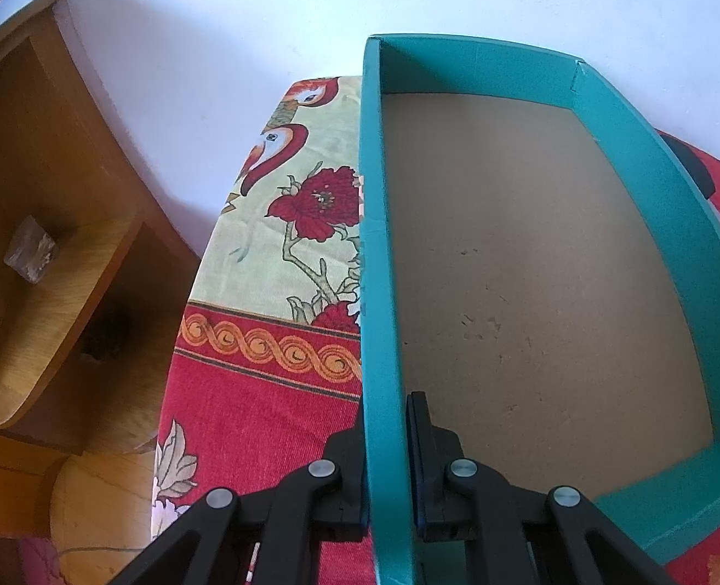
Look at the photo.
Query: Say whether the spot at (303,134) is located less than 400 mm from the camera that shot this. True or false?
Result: true
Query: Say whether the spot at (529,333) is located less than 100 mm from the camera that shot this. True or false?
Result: false
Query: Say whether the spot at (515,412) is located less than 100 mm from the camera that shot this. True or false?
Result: false
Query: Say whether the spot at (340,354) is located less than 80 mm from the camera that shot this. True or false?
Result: false
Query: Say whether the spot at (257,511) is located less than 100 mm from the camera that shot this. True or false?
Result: true
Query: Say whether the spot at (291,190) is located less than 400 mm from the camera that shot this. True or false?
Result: true
